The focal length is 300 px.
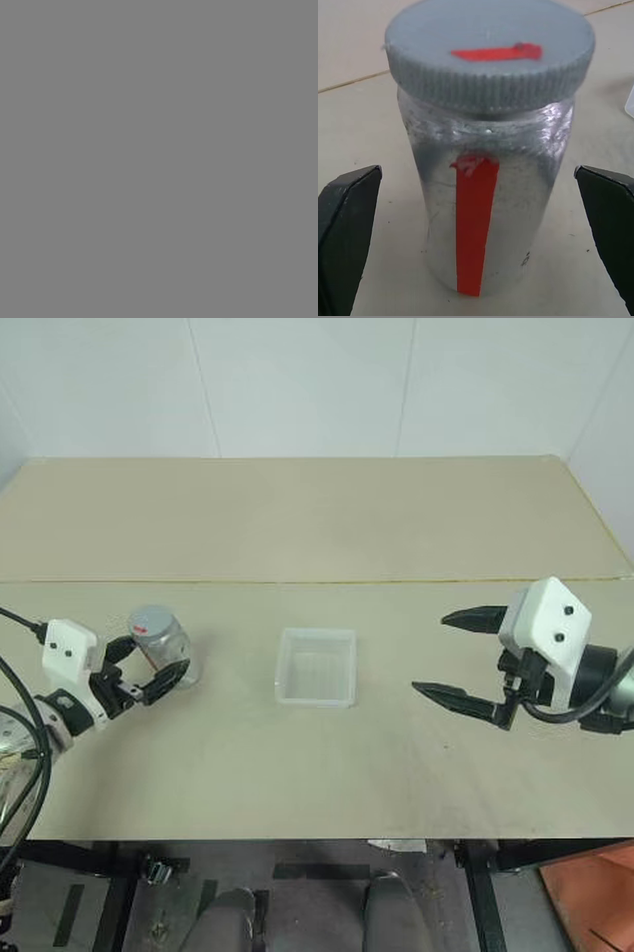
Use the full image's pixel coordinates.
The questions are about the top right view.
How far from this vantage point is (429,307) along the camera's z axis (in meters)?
0.116

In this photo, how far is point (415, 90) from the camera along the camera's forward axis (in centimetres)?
6.2

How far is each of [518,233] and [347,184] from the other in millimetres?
54

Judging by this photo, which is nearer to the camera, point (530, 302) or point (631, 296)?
point (631, 296)

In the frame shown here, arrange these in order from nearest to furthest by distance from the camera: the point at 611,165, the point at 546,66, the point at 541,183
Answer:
the point at 546,66
the point at 541,183
the point at 611,165

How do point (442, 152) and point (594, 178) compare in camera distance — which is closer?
point (442, 152)

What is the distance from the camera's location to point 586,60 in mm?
72

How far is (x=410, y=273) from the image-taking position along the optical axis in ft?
0.398

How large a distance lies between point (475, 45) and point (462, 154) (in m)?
0.023

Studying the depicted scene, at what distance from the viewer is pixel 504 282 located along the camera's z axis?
118 millimetres

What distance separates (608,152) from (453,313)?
0.134 metres

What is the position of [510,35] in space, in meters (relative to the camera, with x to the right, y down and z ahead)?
(0.007, -0.026, 0.065)

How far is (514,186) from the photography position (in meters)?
0.077

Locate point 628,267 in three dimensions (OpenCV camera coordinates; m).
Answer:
(0.038, 0.027, 0.077)

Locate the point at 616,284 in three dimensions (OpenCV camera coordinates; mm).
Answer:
(37, 34, 82)

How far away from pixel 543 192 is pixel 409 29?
60mm

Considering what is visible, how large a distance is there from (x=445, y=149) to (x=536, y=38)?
0.099 feet

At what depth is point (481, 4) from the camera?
75 mm

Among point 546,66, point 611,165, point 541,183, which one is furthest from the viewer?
point 611,165

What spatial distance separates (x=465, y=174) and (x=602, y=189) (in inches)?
1.72

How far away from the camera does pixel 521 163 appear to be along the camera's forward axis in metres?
0.072

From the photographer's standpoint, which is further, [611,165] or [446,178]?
[611,165]

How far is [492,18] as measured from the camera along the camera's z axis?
0.070m
